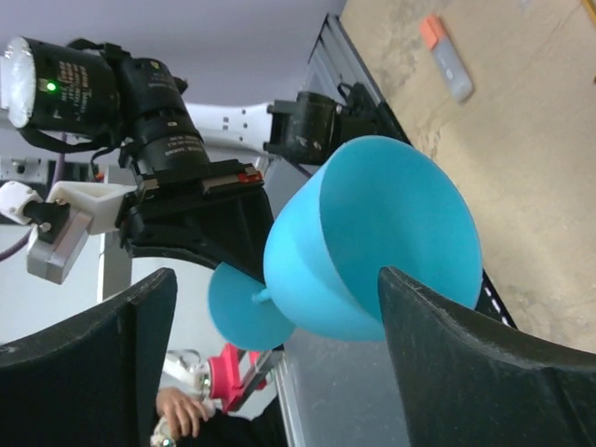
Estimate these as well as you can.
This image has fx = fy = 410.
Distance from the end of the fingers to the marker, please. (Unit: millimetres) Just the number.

420

